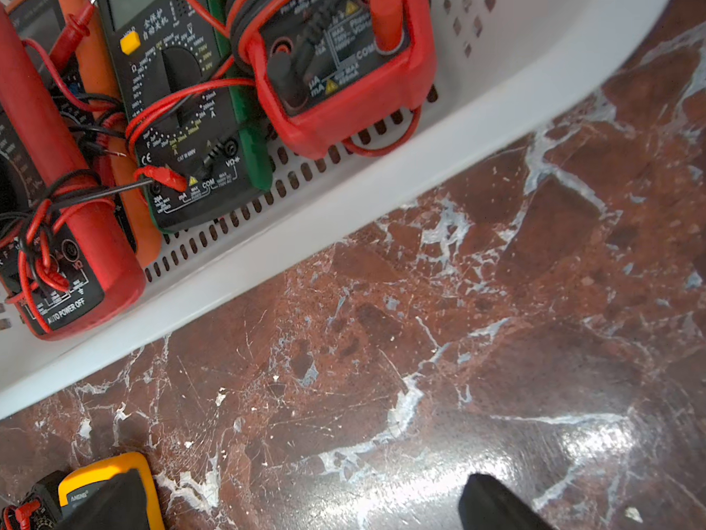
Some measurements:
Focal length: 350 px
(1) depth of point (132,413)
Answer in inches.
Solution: 10.7 in
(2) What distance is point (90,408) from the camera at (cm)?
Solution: 28.3 cm
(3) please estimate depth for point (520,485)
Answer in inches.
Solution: 8.1 in
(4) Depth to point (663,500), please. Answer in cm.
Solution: 19.0 cm
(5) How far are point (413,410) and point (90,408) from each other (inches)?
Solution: 11.1 in
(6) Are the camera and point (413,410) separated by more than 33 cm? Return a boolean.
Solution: False
